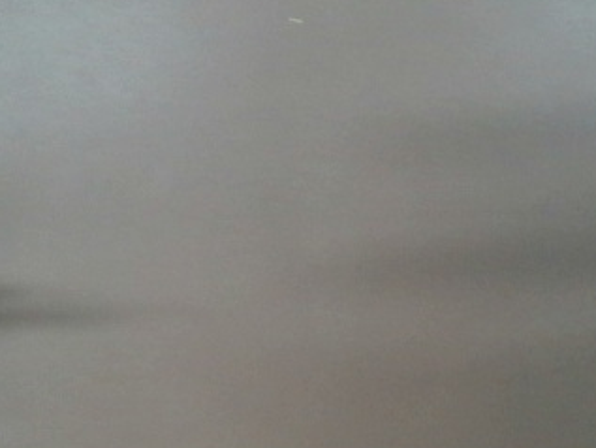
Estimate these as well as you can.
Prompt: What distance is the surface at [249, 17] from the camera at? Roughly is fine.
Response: The depth is 53 cm.

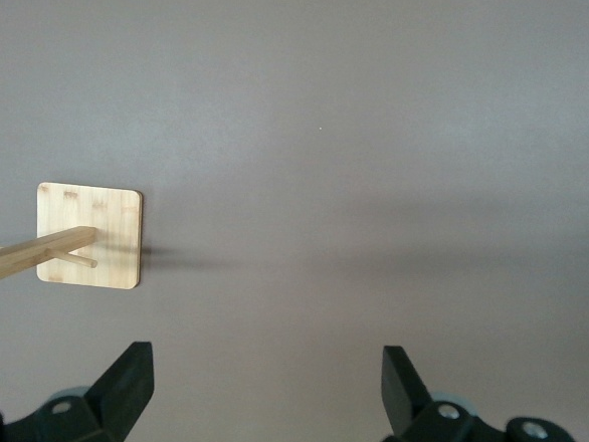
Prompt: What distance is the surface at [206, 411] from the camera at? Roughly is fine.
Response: The depth is 67 cm.

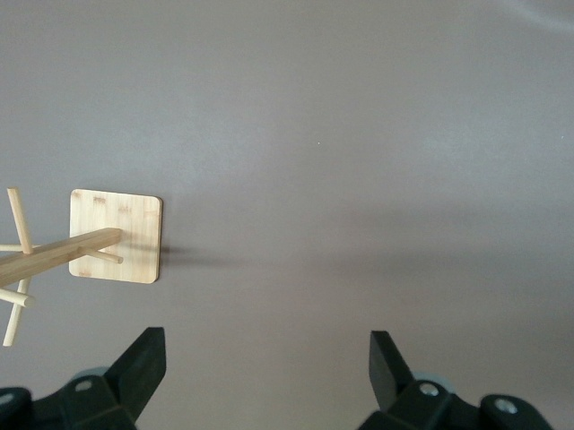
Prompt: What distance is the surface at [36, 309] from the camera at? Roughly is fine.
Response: The depth is 65 cm.

